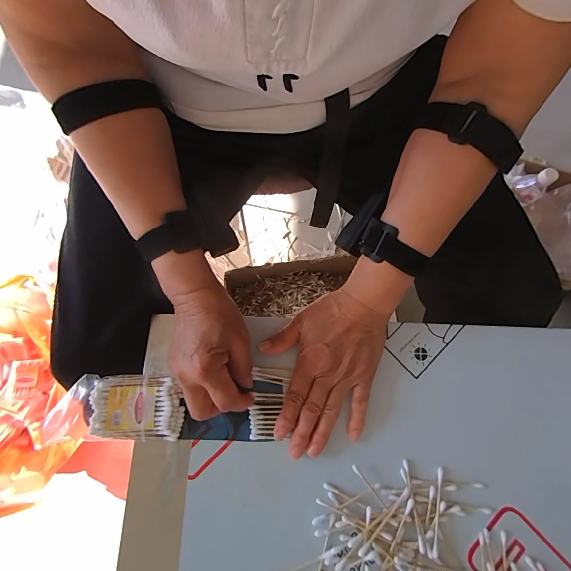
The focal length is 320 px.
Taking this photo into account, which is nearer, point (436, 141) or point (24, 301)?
point (436, 141)

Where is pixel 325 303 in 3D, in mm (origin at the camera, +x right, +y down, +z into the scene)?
(40, 19, 321)

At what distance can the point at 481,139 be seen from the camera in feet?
0.77

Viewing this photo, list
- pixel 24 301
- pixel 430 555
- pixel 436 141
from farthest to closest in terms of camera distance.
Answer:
pixel 24 301 → pixel 430 555 → pixel 436 141

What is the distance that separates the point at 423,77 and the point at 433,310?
0.30 meters

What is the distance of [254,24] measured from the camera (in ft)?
0.52

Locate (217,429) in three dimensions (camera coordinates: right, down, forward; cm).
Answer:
(-6.9, 14.6, 32.0)

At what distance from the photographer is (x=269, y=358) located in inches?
13.47

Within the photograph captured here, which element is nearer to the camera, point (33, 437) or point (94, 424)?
point (94, 424)

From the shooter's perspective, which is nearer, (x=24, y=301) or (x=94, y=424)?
(x=94, y=424)

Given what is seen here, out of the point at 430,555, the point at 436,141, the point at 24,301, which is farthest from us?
the point at 24,301

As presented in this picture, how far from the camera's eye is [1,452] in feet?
2.14

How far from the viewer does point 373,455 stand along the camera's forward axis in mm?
313

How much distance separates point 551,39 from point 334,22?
0.14 m

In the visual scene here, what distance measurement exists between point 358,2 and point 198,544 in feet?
1.38

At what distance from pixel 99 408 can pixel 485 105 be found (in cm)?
41.2

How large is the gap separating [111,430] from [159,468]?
60mm

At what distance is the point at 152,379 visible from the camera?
1.046ft

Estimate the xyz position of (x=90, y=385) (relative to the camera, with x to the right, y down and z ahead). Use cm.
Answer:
(-19.2, 9.9, 31.1)

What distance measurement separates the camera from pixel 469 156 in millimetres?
239

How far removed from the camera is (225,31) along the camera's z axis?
16.1 cm

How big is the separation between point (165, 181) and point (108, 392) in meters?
0.21

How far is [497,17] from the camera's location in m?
0.19
